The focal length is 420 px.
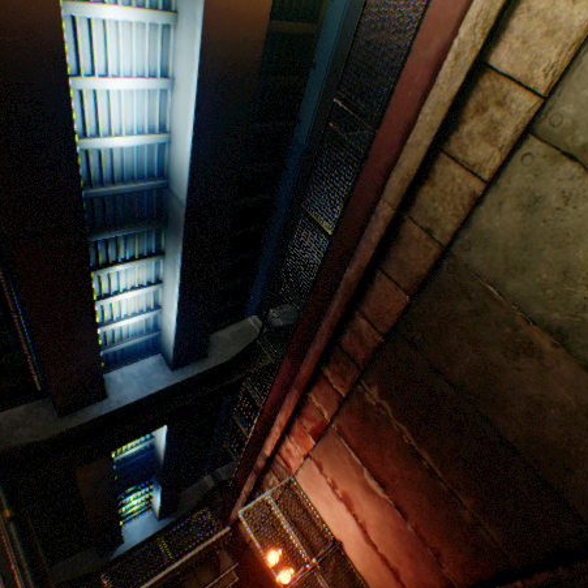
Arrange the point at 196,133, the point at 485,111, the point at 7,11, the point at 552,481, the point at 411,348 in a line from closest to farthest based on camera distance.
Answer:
1. the point at 485,111
2. the point at 552,481
3. the point at 411,348
4. the point at 7,11
5. the point at 196,133

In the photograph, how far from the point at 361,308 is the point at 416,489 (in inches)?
167

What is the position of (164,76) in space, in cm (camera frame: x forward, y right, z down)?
(1320, -394, -664)

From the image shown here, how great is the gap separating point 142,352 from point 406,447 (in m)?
17.1

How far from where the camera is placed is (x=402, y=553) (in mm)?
10061

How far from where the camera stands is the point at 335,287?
31.1ft

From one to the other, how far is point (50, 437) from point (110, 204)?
10863 mm

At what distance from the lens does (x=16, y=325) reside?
15771 mm

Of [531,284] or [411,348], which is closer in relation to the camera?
[531,284]

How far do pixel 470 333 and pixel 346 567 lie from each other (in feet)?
31.9

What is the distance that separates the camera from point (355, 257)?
8219 millimetres

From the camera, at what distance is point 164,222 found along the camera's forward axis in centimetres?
1663

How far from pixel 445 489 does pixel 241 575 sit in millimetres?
18248

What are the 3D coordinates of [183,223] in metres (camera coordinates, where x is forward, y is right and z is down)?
(15.64, -4.08, -2.55)

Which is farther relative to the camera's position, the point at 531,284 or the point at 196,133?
the point at 196,133

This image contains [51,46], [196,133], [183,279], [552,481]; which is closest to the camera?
[552,481]

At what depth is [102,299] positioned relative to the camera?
1762 centimetres

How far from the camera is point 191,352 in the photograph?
2211 centimetres

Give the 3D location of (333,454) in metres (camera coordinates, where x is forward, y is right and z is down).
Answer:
(11.24, 1.08, 4.43)

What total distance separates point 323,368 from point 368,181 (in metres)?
4.71

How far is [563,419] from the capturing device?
6.04 meters

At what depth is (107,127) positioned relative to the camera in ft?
43.3
